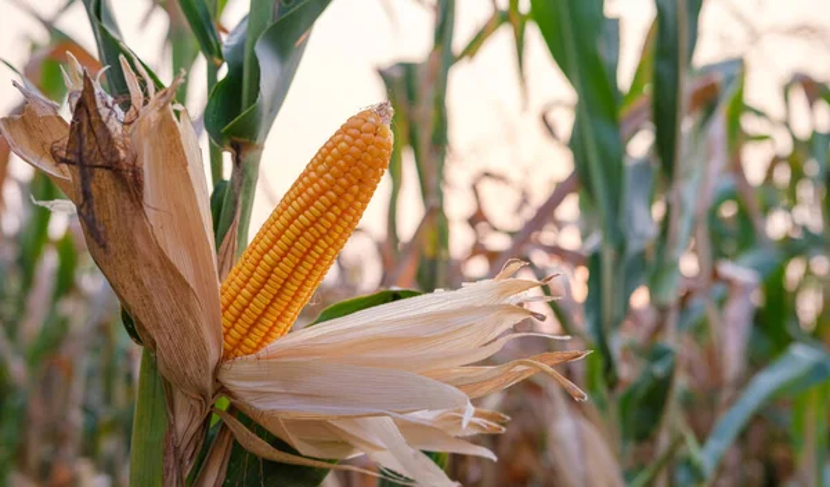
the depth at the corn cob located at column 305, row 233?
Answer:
650 mm
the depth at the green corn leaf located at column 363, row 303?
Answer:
746 mm
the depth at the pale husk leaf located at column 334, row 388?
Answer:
647 mm
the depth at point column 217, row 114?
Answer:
705 mm
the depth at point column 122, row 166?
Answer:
608 mm
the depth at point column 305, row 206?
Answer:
646 mm
